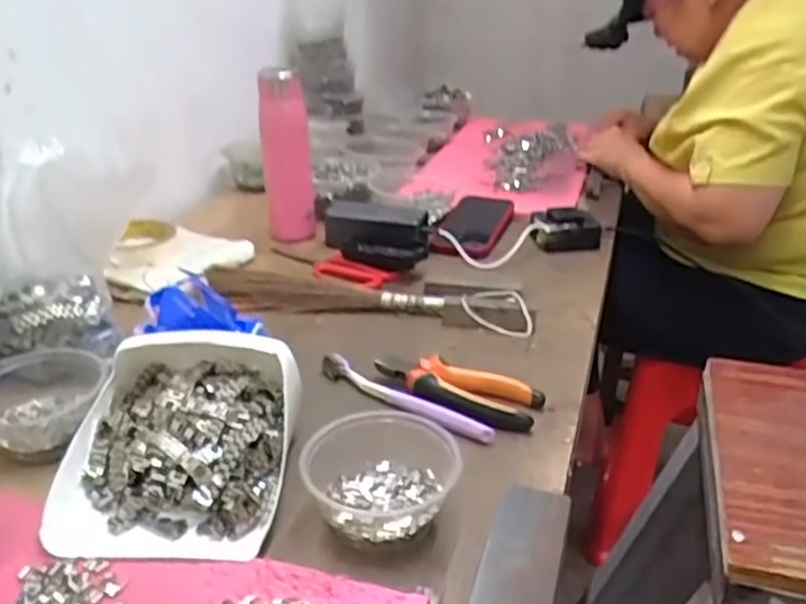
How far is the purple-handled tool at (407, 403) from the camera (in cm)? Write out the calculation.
Edge pixels: (322, 361), (491, 442)
Real size parallel to the image plane ≈ 16.2 cm
Apparent size = sqrt((491 - 322)^2 + (442 - 361)^2) = 187 px
Focal length ≈ 720 px
Depth = focal length * real size / apparent size = 720 * 16.2 / 187 = 62.4 cm
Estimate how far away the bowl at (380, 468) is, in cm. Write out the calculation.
Edge pixels: (299, 471), (462, 471)
Real size parallel to the image plane ≈ 11.4 cm
Apparent size = 462 - 299 = 163 px
Depth = focal length * real size / apparent size = 720 * 11.4 / 163 = 50.4 cm
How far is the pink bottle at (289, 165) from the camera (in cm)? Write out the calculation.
Edge pixels: (278, 67), (294, 242)
Real size parallel to the image plane ≈ 23.5 cm
Apparent size = sqrt((294 - 278)^2 + (242 - 67)^2) = 176 px
Depth = focal length * real size / apparent size = 720 * 23.5 / 176 = 96.1 cm
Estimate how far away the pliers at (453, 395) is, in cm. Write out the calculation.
Edge pixels: (374, 359), (530, 430)
Real size parallel to the image plane ≈ 14.9 cm
Apparent size = sqrt((530 - 374)^2 + (430 - 359)^2) = 171 px
Depth = focal length * real size / apparent size = 720 * 14.9 / 171 = 62.7 cm
